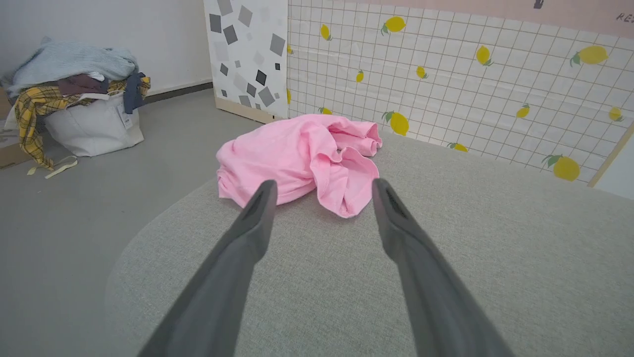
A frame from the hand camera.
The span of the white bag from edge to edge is 8 inches.
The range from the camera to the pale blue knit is 34 inches.
